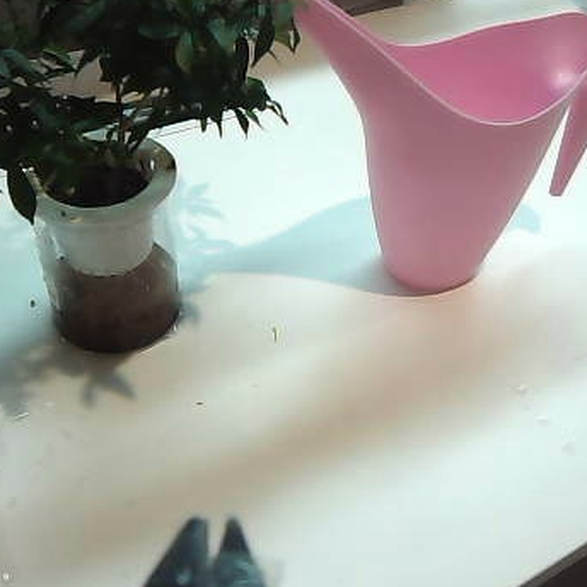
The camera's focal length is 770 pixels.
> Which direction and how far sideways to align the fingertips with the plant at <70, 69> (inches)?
Around 4.7 in left.
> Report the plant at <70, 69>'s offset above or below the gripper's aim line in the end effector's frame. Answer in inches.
Go 2.0 in down.
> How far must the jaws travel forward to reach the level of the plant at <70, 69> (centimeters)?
It's 36.6 cm.
